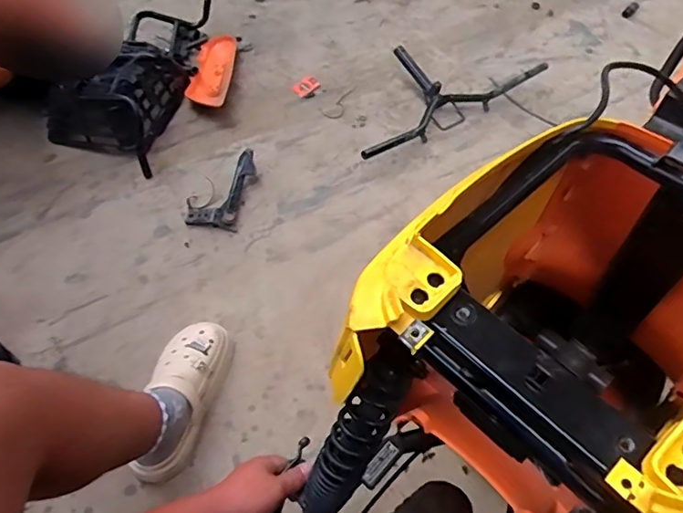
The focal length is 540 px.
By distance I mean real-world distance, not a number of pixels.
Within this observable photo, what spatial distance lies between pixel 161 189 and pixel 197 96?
0.330 metres

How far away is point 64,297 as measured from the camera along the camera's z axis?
1092 mm

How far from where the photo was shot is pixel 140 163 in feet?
4.121

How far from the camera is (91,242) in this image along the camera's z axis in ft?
3.732

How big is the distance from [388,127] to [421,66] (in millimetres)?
254

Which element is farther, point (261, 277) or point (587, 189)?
point (261, 277)

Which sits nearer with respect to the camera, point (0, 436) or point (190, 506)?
point (0, 436)

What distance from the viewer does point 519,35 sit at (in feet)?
5.338

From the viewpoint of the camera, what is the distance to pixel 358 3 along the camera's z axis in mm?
1742

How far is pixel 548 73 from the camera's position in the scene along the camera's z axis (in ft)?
4.725

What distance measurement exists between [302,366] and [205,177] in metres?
0.536

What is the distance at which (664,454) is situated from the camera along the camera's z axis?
256 mm

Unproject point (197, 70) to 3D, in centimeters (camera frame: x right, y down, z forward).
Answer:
(-39.1, -50.4, 146.6)

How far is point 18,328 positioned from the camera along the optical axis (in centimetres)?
106.8

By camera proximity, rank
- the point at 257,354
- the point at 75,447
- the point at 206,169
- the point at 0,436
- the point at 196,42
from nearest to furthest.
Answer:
the point at 0,436 → the point at 75,447 → the point at 257,354 → the point at 206,169 → the point at 196,42

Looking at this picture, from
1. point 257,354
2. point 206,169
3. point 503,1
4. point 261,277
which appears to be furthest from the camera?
point 503,1

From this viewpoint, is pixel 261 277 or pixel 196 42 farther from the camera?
pixel 196 42

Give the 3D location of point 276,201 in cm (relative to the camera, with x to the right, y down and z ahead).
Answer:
(-14.6, -12.5, 121.7)

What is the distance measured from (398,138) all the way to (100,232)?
704 mm

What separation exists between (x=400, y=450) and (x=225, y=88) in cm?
112.6

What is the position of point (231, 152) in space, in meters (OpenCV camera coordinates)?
(-0.266, -0.250, 1.303)

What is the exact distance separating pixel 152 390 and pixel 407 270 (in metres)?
0.655

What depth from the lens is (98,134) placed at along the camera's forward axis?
1258 millimetres
